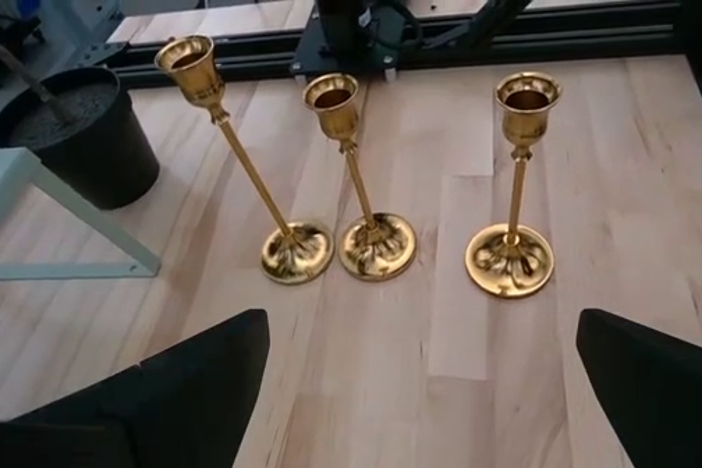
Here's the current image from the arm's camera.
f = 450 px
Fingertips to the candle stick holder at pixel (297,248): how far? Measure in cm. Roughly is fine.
29 centimeters
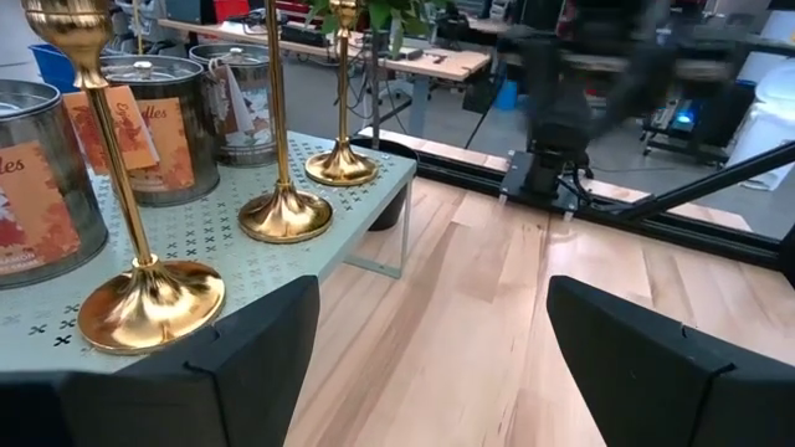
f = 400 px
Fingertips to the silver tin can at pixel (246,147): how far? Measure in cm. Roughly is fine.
30 centimeters
